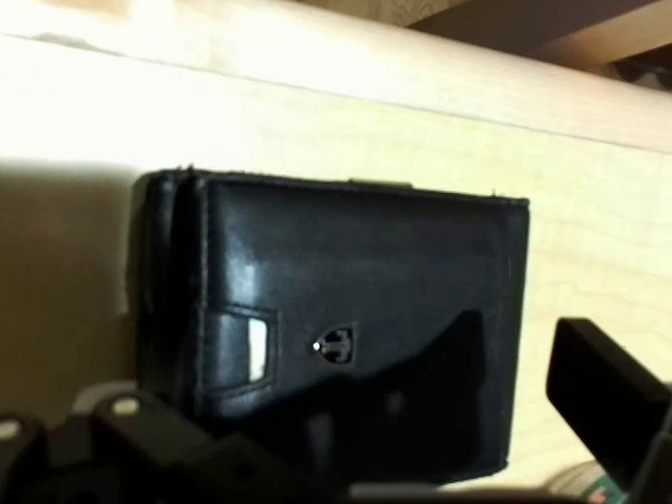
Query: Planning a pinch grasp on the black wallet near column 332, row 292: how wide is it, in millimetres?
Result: roughly 74 millimetres
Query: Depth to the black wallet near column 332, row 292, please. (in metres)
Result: roughly 0.17 metres
